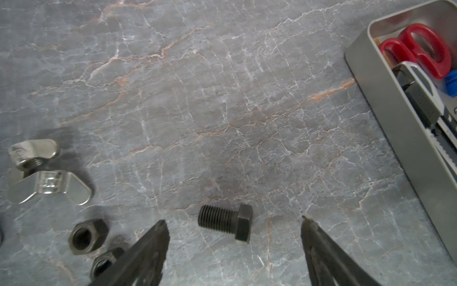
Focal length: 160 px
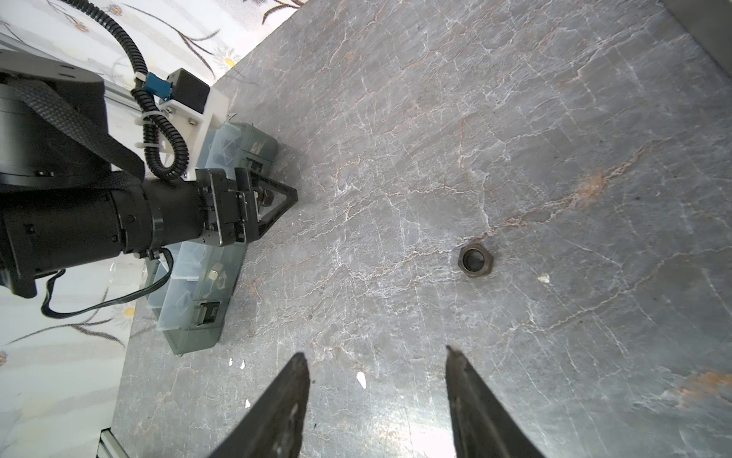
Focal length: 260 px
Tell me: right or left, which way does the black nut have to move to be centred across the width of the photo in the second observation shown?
Left.
